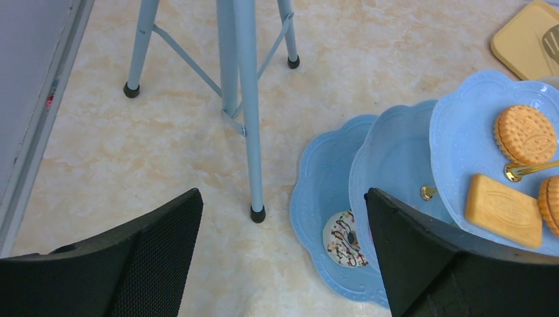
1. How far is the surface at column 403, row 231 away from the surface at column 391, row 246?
1.5 cm
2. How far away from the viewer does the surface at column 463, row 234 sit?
8.8 cm
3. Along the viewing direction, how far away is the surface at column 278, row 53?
46.1 cm
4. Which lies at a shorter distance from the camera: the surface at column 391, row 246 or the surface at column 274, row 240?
the surface at column 391, row 246
